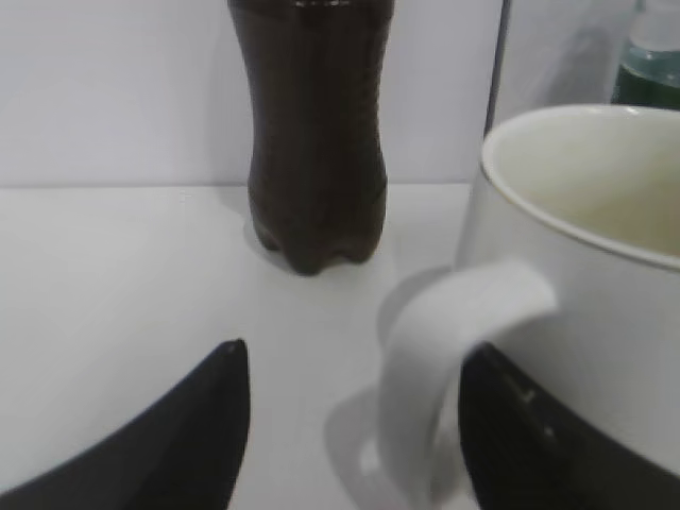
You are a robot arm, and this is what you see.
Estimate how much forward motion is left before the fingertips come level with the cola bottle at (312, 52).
8.9 centimetres.
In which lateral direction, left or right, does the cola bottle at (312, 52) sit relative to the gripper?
Left.
